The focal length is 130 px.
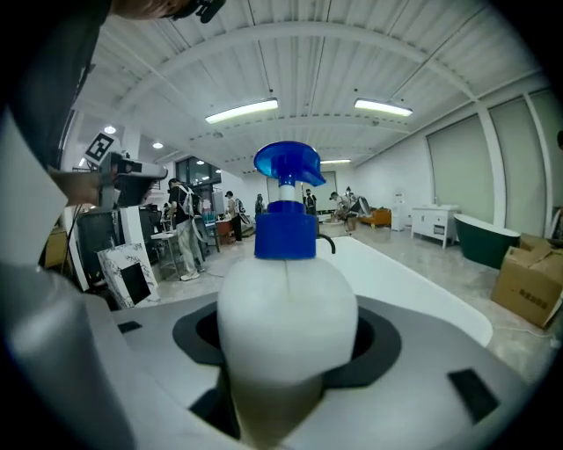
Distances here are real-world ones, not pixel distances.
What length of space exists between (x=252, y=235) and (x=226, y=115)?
155.13 inches

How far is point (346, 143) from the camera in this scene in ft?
11.989

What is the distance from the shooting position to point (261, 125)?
7.990 ft

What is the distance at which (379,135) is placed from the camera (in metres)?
2.899

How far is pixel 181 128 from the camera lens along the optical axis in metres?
1.982

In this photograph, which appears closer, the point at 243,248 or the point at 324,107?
the point at 324,107

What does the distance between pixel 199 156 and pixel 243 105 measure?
248.1cm

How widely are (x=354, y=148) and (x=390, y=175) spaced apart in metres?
1.553

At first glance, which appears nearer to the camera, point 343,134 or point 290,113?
point 290,113

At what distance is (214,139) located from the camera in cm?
267.5

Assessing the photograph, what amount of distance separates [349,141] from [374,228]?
2860 millimetres

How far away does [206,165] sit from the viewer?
22.619 ft

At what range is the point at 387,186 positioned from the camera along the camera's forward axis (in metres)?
3.713

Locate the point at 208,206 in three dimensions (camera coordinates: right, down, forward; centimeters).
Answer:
(-437.1, -109.1, 705.5)

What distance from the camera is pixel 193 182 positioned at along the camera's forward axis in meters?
7.112

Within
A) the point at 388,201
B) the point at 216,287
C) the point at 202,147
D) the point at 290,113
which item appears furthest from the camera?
the point at 388,201

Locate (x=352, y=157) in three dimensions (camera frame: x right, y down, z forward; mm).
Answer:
(2710, -2647, 4558)

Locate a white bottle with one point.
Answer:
(286,326)
